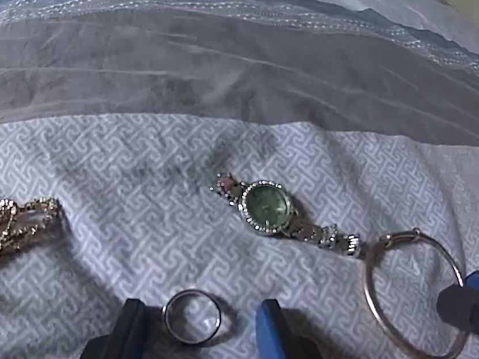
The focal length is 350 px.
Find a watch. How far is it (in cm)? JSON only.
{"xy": [266, 206], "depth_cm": 14.3}
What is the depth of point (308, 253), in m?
0.136
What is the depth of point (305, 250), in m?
0.137
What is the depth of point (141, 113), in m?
0.159
